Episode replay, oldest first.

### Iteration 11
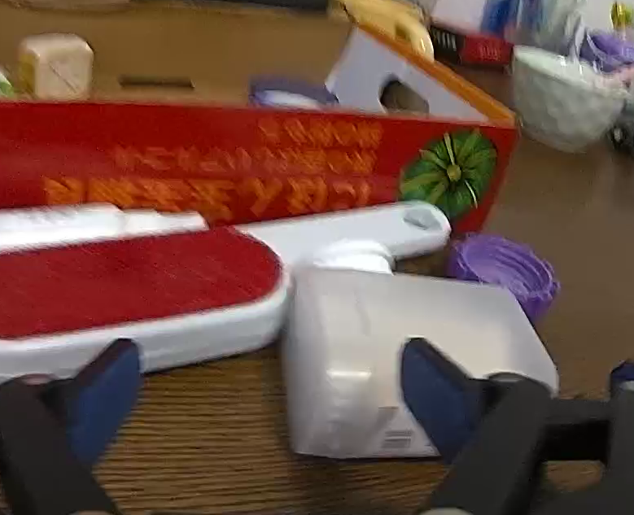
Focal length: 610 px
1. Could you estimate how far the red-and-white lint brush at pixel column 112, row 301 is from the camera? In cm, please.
Maybe 19.6 cm.
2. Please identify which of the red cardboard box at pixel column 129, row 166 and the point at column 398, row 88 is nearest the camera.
The red cardboard box at pixel column 129, row 166 is in front.
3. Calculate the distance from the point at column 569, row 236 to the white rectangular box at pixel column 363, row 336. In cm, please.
About 24.2 cm, straight-line.

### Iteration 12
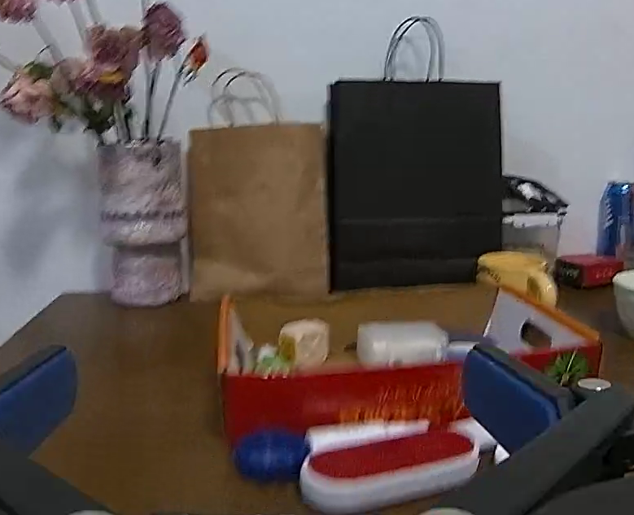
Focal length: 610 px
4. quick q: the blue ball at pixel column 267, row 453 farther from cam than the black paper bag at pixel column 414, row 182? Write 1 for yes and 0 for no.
0

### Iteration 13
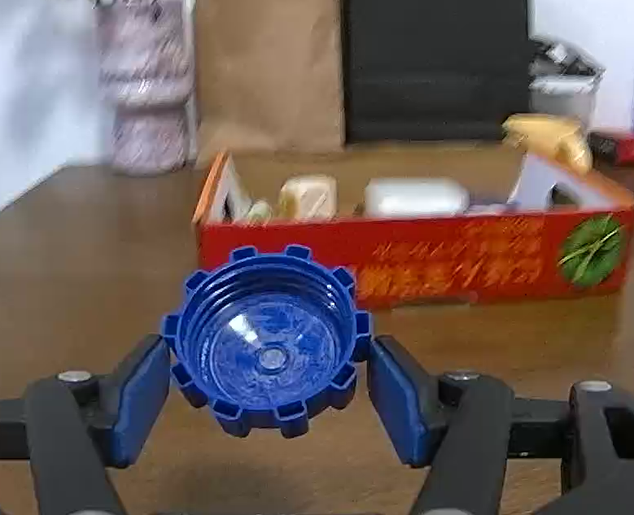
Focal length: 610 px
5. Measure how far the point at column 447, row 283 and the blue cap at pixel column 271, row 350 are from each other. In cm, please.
I get 28.8 cm.
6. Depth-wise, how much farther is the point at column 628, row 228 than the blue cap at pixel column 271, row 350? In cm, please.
Just about 26.6 cm.
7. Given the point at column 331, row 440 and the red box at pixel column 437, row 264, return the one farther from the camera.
The farther one is the red box at pixel column 437, row 264.
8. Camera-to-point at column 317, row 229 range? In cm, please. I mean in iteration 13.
About 39.9 cm from the camera.
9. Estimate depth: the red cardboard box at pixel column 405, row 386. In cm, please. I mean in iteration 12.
Roughly 47.2 cm.
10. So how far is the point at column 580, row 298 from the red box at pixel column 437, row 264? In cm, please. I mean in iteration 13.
~12.5 cm
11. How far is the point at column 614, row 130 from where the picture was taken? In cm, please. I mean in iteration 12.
It's 99.4 cm away.
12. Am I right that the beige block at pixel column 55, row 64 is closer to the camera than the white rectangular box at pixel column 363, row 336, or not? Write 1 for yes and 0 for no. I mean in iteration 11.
0
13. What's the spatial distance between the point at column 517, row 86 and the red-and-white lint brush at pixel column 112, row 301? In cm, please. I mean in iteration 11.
About 45.6 cm.
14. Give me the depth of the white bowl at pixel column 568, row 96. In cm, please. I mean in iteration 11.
48.9 cm or so.
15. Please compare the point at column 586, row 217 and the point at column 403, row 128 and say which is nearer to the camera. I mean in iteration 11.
The point at column 403, row 128, it seems.
